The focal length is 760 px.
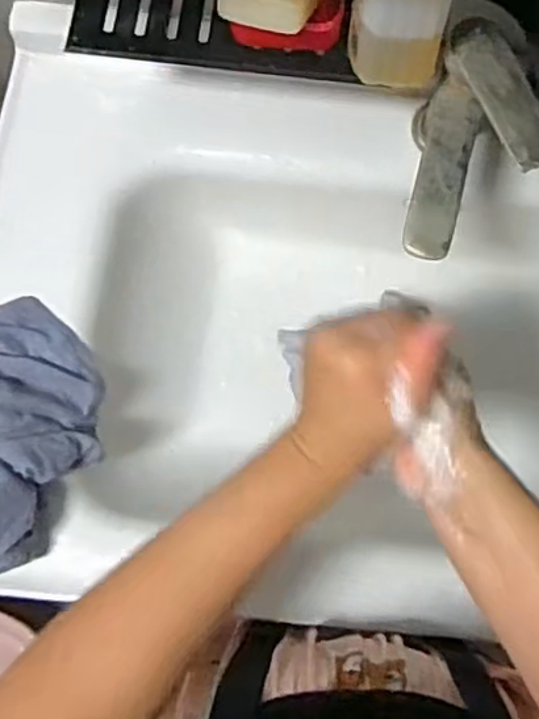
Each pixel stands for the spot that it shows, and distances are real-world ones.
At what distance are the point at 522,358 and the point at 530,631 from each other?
1.481 feet

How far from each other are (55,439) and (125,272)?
0.556 feet

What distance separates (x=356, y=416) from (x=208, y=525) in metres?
0.10

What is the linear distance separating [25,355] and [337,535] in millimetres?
306

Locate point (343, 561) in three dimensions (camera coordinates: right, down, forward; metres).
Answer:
(0.067, 0.169, 0.671)

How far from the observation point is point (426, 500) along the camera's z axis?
0.42m

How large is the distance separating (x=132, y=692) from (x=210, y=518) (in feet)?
0.29

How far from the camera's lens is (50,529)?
2.102 ft

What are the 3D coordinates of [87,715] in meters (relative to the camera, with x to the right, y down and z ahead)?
(-0.082, 0.162, 0.388)

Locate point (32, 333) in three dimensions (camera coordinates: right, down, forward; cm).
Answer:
(-19.4, -2.6, 65.6)

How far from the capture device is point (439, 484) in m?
0.42

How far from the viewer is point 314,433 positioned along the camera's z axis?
1.379 ft

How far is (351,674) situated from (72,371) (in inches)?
12.95

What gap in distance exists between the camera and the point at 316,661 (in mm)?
532

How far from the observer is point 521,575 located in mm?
403

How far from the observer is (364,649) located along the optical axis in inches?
21.62

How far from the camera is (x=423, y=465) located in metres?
0.42

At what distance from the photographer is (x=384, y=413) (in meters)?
0.40
